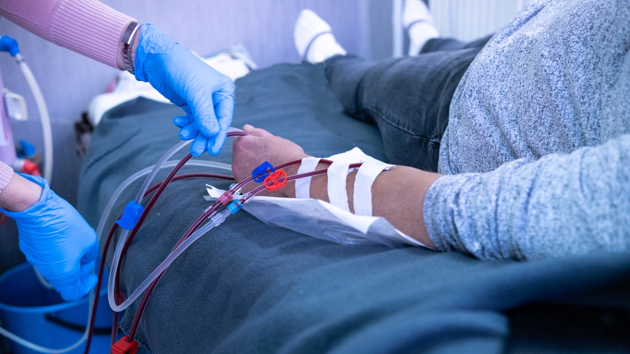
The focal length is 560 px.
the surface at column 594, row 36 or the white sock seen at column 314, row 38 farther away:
the white sock seen at column 314, row 38
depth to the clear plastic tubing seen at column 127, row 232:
0.665 metres
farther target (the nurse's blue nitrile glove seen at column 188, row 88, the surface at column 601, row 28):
the nurse's blue nitrile glove seen at column 188, row 88
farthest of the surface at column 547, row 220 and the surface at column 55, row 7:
the surface at column 55, row 7
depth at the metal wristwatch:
0.712 metres
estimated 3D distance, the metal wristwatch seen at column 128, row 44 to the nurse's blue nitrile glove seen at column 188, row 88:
0.117 metres
